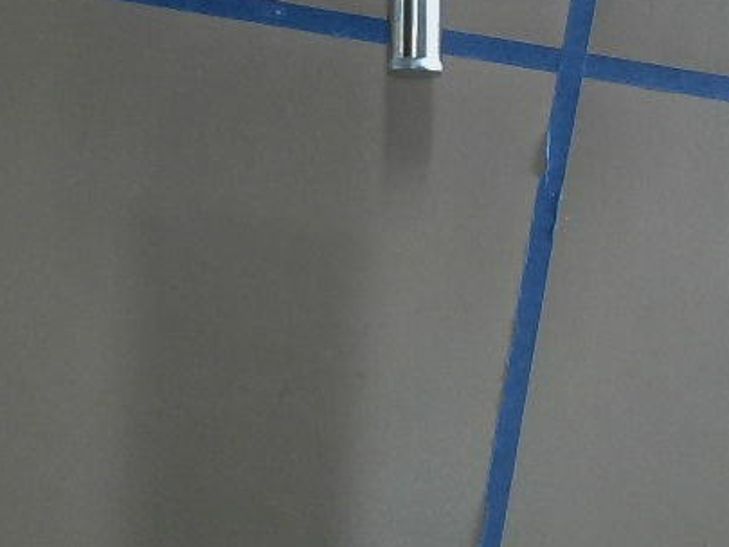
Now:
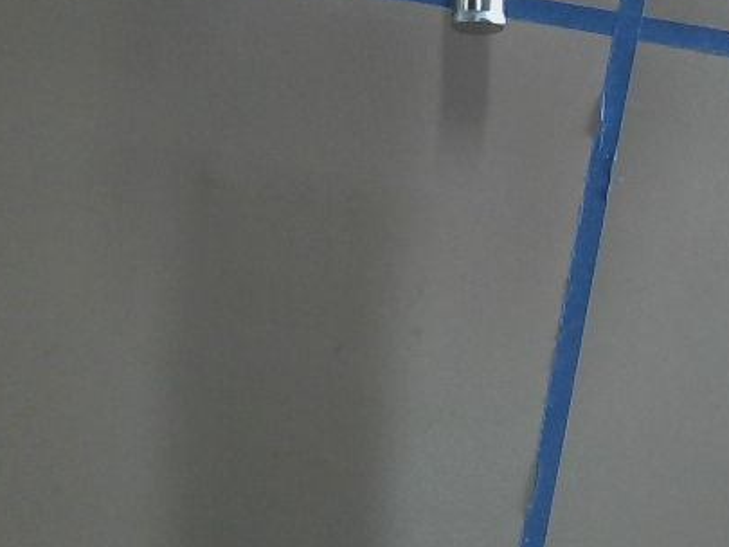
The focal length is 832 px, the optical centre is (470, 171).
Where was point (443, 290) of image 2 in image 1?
[389, 332]
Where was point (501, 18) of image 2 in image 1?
[437, 65]
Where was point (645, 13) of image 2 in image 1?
[589, 50]
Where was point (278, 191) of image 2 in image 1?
[218, 234]
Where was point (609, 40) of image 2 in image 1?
[553, 78]
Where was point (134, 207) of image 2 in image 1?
[70, 252]
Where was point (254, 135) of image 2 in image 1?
[193, 177]
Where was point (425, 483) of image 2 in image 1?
[373, 526]
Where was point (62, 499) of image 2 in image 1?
out of view
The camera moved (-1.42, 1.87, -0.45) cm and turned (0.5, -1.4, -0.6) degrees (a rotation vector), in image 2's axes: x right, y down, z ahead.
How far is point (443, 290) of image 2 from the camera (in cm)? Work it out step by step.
In image 1: (389, 332)
Lens distortion: small
Without the rotation = (389, 332) rotated by (-0.5, 1.4, 0.6) degrees = (408, 338)
Shift in y = 338 - 290 = 48 px
Pixels from centre = 338 - 171 = 167 px
Depth = (focal length · move down - pixels from centre · move ahead) / shift = (832 · 1.87 - 167 · (-0.45)) / 48 = (1555.84 - (-75.15)) / 48 = 1630.99 / 48 = 34.0 cm
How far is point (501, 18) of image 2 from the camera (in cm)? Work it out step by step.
In image 1: (437, 65)
Lens distortion: small
Without the rotation = (437, 65) rotated by (-0.5, 1.4, 0.6) degrees = (458, 72)
Shift in y = 72 - 18 = 54 px
Pixels from centre = 72 - 171 = -99 px
Depth = (focal length · move down - pixels from centre · move ahead) / shift = (832 · 1.87 - (-99) · (-0.45)) / 54 = (1555.84 - 44.55) / 54 = 1511.29 / 54 = 28.0 cm
